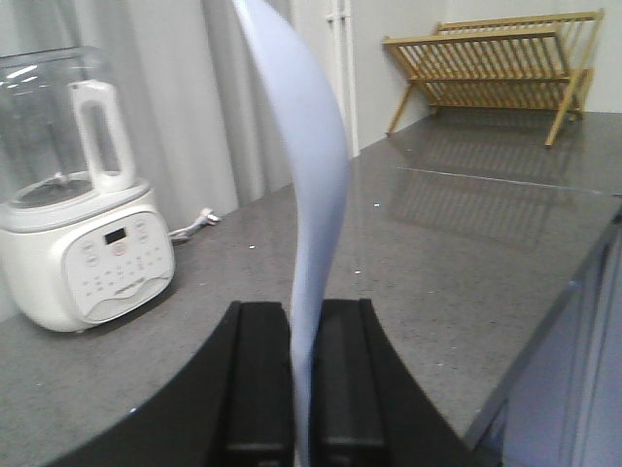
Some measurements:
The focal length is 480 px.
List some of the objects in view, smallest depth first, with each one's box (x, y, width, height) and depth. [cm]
1. white blender: [0, 48, 174, 284]; 61.6 cm
2. wooden dish rack: [383, 10, 221, 137]; 113.8 cm

